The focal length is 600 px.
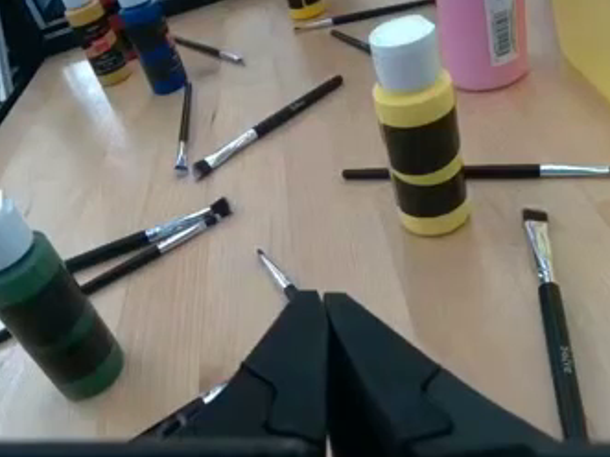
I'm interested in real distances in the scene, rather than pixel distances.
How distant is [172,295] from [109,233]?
0.09m

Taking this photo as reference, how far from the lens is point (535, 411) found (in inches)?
8.37

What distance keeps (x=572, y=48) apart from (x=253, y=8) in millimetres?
359

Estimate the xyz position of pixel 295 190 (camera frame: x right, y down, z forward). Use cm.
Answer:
(-0.6, -2.2, 35.2)

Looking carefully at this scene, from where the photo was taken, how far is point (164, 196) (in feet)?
1.26

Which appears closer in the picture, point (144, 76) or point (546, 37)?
point (546, 37)

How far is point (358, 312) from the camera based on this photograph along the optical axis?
3.78 inches

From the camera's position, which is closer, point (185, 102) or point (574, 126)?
point (574, 126)

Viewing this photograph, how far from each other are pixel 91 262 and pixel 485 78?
262 millimetres

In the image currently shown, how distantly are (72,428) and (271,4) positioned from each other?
1.586 feet

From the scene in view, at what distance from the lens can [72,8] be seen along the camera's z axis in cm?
52.0

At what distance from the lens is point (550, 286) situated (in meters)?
0.24

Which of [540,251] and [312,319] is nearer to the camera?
[312,319]

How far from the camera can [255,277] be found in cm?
30.4

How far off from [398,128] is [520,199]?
81 mm

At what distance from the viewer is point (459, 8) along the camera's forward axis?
0.35 m

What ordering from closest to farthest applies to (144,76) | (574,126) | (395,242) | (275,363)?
(275,363) < (395,242) < (574,126) < (144,76)

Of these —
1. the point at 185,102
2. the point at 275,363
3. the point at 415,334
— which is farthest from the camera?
the point at 185,102

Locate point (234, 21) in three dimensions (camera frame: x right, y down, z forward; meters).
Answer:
(-0.072, -0.213, 0.606)

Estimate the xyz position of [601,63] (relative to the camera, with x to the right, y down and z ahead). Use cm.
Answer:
(16.0, -8.9, 33.0)

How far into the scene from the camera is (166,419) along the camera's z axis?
0.815 feet

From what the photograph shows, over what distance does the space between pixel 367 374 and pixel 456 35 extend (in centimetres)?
32.8

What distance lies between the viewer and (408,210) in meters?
0.29
